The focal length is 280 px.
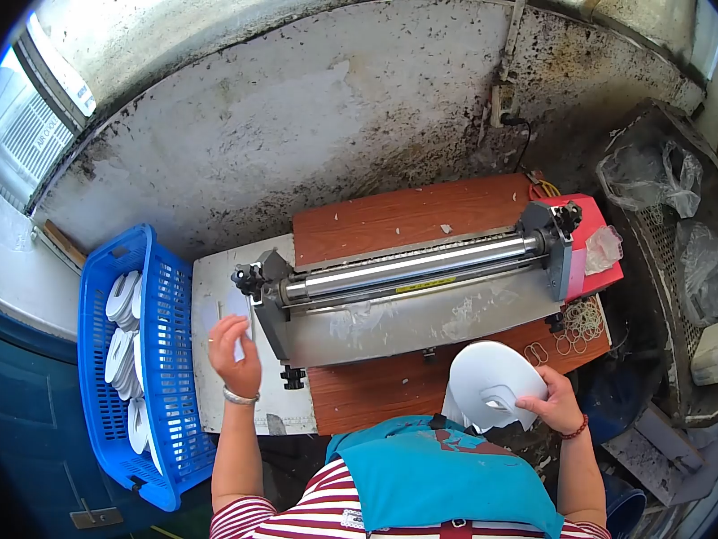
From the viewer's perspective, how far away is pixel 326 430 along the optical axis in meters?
0.578

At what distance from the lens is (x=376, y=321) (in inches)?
18.04

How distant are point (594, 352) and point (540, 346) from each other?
0.613 ft

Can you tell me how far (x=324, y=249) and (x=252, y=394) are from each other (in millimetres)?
453

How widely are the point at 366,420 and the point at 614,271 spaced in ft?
2.177

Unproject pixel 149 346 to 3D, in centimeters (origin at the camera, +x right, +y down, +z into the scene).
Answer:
(-52.0, 19.0, 51.5)

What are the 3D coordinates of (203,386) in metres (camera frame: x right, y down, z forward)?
(-0.458, 0.341, 0.662)

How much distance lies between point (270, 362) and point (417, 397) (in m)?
0.372

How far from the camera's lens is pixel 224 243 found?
3.343ft

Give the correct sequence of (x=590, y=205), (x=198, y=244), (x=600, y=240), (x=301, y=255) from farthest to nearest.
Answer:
(x=198, y=244) > (x=301, y=255) > (x=590, y=205) > (x=600, y=240)

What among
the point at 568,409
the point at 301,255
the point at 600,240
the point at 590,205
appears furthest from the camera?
the point at 301,255

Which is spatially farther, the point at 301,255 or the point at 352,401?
the point at 301,255

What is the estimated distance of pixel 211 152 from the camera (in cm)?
60.6

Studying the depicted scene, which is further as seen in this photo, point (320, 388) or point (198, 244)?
point (198, 244)

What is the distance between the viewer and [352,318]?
0.466 m

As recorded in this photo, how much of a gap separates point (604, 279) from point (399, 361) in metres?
0.505

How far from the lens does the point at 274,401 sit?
0.622 metres

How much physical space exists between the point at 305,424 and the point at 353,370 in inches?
7.40

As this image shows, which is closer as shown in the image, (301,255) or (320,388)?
(320,388)

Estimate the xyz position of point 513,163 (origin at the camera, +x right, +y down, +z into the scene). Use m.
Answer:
(0.568, -0.395, 0.853)

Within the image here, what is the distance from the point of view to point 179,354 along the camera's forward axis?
2.162ft

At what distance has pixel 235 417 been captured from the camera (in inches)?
13.28

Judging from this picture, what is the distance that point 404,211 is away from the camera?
74.3 centimetres
